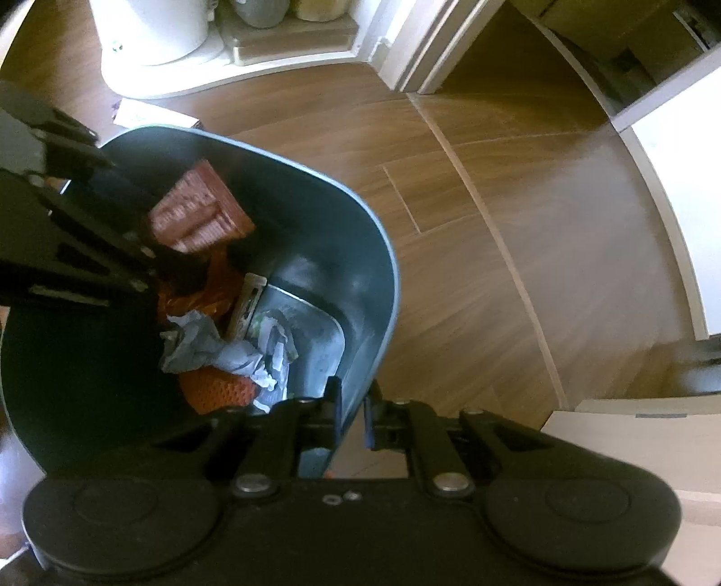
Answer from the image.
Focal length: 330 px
**What depth does the camera see point (190, 87) at? Give it in mm.**
around 422 mm

**Tell me the distance from the viewpoint to point (316, 82). Give it in mm.**
around 481 mm

**Estimate the real-world distance between point (480, 397) and point (262, 449). Give it in mm.**
around 452 mm

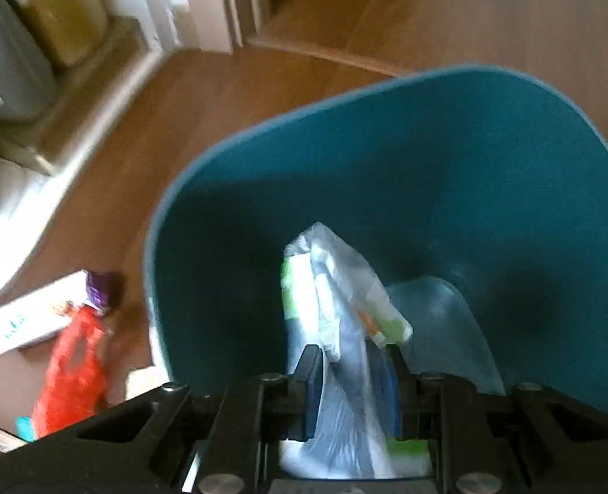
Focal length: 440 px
**What depth does the camera see point (326, 5) at? Give it in mm.**
around 629 mm

**Tell me the distance from the viewpoint to point (2, 43). Give it in mm.**
around 373 mm

**Estimate the real-world distance between point (146, 113) and point (2, 43). Give it in mm.**
around 240 mm

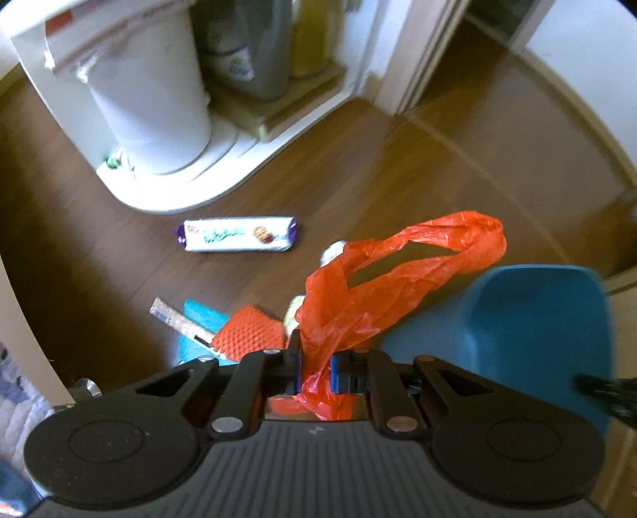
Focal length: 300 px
**What depth does the camera see point (557, 195) at? Give it in mm.**
around 608 mm

**Tell me the distance from the viewpoint to point (231, 155). Give it in mm.**
around 528 mm

**Estimate the real-world distance between point (344, 122) and point (214, 180). Give it in mm.**
around 296 mm

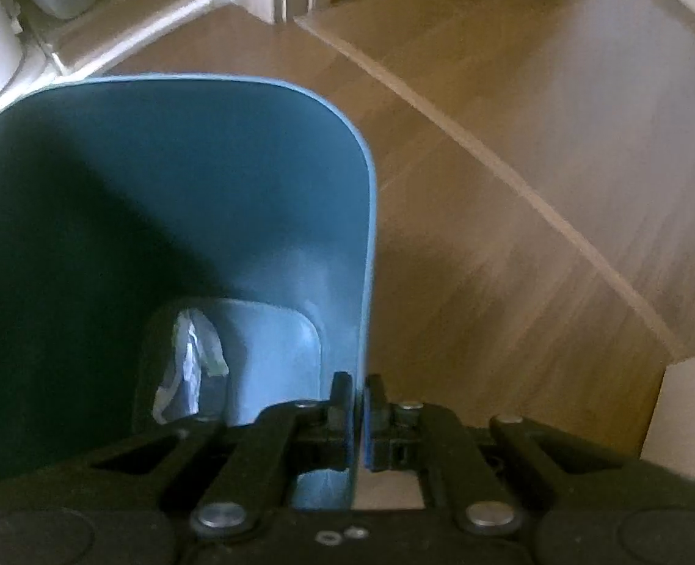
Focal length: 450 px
**What depth does the camera see point (545, 47) at? Give it in mm.**
around 648 mm

**Tell me the distance from the viewpoint to point (328, 435). Give it in mm.**
around 103 mm

**Estimate the real-world distance between point (377, 112) and point (551, 450). Give it in mm.**
around 524 mm

